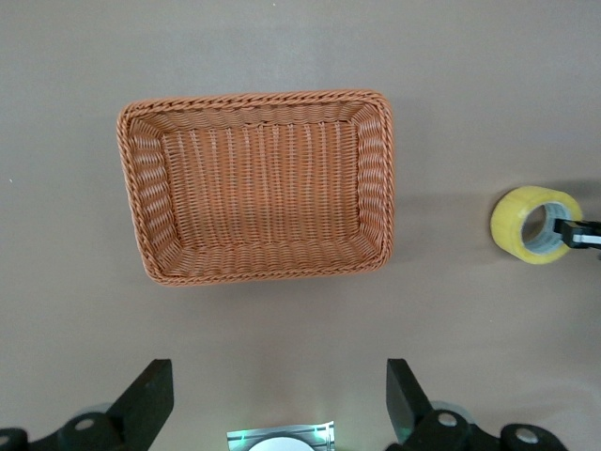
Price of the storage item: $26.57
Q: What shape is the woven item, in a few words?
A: Rectangular with rounded corners
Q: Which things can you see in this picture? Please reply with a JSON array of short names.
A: ["woven basket", "roll of tape", "black gripper fingers", "white round object on a shiny base", "grey surface"]
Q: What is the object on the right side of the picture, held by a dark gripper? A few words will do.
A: A roll of yellow tape
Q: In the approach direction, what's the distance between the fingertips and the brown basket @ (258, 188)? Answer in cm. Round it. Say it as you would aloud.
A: thirty-seven centimetres
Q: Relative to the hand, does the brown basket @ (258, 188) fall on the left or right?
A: left
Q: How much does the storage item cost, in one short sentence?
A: The storage item costs $26.57.
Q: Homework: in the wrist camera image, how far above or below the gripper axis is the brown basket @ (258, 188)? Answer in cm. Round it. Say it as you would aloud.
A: nine centimetres up
